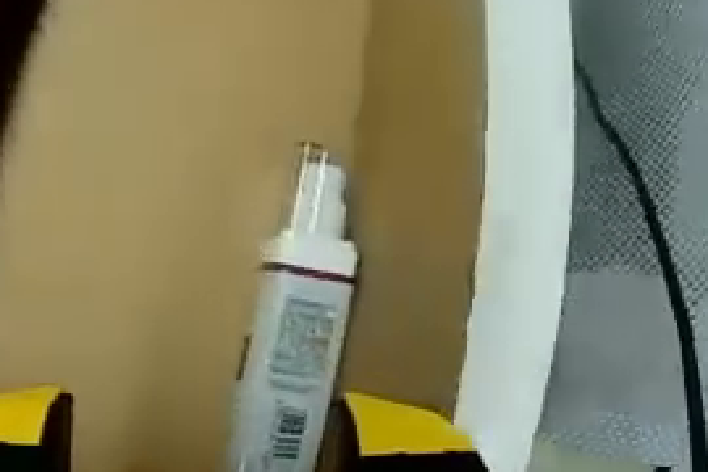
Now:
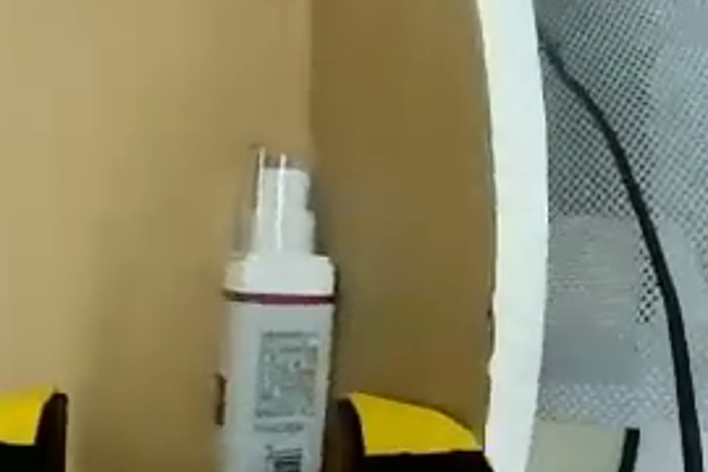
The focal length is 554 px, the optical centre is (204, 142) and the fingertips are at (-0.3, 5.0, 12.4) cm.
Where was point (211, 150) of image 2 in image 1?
[263, 147]
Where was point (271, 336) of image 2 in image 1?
[294, 303]
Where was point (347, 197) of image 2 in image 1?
[376, 193]
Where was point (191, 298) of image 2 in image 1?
[231, 269]
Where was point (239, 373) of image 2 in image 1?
[263, 333]
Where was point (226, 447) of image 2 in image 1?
[242, 399]
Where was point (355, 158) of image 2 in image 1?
[383, 161]
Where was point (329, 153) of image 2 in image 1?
[366, 156]
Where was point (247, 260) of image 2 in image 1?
[283, 237]
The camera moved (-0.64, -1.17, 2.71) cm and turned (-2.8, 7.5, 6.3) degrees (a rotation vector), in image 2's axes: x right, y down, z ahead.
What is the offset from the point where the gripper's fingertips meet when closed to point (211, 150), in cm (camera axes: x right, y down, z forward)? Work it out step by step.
Same point in image 1: (263, 147)
Lens distortion: small
Without the rotation = (263, 147) rotated by (2.8, -7.5, -6.3) degrees = (189, 117)
Parallax in y = 117 - 150 = -33 px
Pixels from centre = 117 - 142 = -25 px
Depth = (focal length × move down - pixels from centre × move ahead) / parallax = (554 × (-1.17) - (-25) × 2.71) / (-33) = (-648.18 - (-67.75)) / (-33) = -580.43 / (-33) = 17.6 cm
Right of the camera = (x - centre x) × depth / focal length = (211 - 204) × 17.6 / 554 = 0.2 cm
Down from the camera = (y - centre y) × depth / focal length = (150 - 142) × 17.6 / 554 = 0.3 cm
From the fingertips = (right, down, depth) - fingertips = (0.2, 0.3, 17.6) - (-0.3, 5.0, 12.4) = (0.5, -4.7, 5.2) cm
Between the fingers? no
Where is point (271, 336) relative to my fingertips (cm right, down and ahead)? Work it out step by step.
Same point in image 1: (294, 303)
Lens distortion: small
Without the rotation = (294, 303) rotated by (2.8, -7.5, -6.3) degrees = (235, 265)
Parallax in y = 265 - 336 = -71 px
Pixels from centre = 265 - 142 = 123 px
Depth = (focal length × move down - pixels from centre × move ahead) / parallax = (554 × (-1.17) - 123 × 2.71) / (-71) = (-648.18 - 333.33) / (-71) = -981.51 / (-71) = 13.8 cm
Right of the camera ≈ 1.8 cm
Down from the camera ≈ 5.1 cm
From the fingertips = (right, down, depth) - fingertips = (1.8, 5.1, 13.8) - (-0.3, 5.0, 12.4) = (2.1, 0.1, 1.4) cm
Between the fingers? maybe
